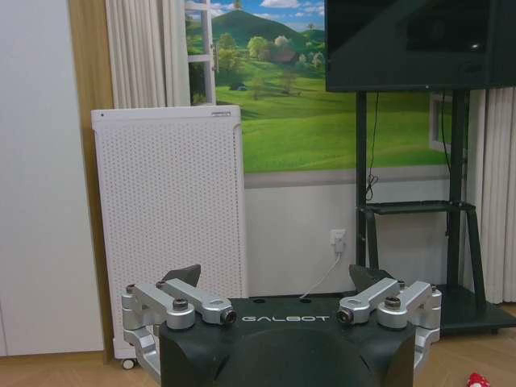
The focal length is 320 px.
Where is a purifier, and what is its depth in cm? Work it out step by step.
Position in the image: (170, 226)
Edge pixels: (104, 234), (244, 220)
Span in the image = √((244 − 104)² + (234 − 220)²) = 141 px
Physical span ≈ 54.8 cm
Depth = focal length × physical span ÷ span in the image = 320 × 54.8 ÷ 141 = 124.4 cm
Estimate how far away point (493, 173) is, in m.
1.617
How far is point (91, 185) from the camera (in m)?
1.271
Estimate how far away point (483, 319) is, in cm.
144.3
